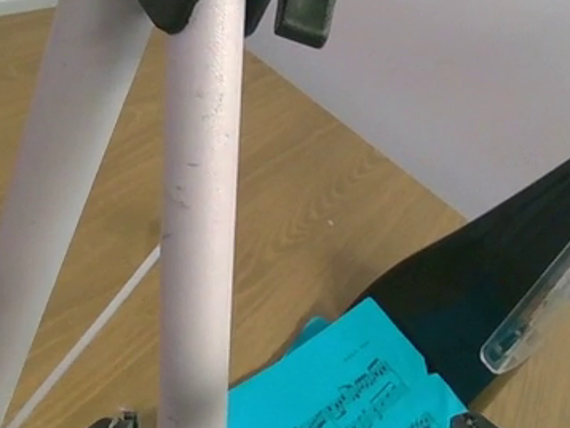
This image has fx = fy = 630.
Operator: What's the range from the camera to the point at <302, 61>? Roughly is fine. Tell me briefly.
Robot: About 710 mm from the camera.
Operator: Taking the point at <117, 350> as the closer one, how much farther is the point at <316, 109>? Roughly is fine. Tell me briefly.
Robot: 309 mm more distance.
Operator: the depth at the point at <368, 414>? Roughly is fine. Tell me briefly.
Robot: 370 mm or so.
Operator: Is the separation between the point at <122, 227> and the camera under 600 mm?
Robot: Yep.
Operator: Can you measure the point at <11, 125> to the point at <368, 414>? Roughly is fine. Tell me briefly.
Robot: They're about 299 mm apart.
Operator: depth of the point at <316, 377>
Roughly is fine. Tell me briefly.
Robot: 375 mm or so.
Operator: Find the distance between the point at <11, 125> and the camera. Roughly is fine. Tell me briefly.
Robot: About 423 mm from the camera.
